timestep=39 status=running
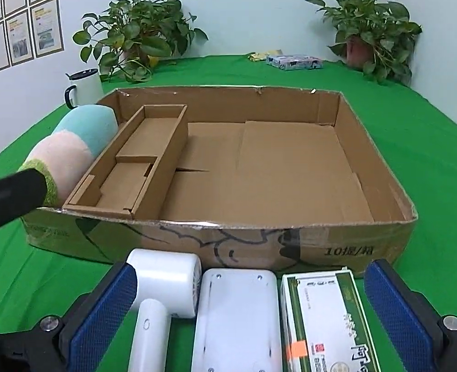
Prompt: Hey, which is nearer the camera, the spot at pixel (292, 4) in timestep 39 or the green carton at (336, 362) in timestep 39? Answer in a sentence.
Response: It's the green carton at (336, 362) in timestep 39.

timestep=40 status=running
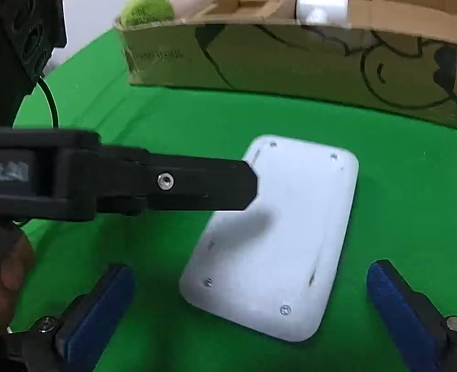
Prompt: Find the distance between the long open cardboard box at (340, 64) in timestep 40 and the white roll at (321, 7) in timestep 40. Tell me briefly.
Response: About 4.8 inches apart.

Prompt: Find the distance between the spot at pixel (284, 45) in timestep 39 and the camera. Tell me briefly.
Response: Close to 45.7 inches.

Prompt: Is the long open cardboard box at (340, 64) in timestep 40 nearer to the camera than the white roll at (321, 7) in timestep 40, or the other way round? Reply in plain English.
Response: The long open cardboard box, by the look of it.

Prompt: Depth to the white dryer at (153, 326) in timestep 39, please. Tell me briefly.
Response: 7.6 inches.

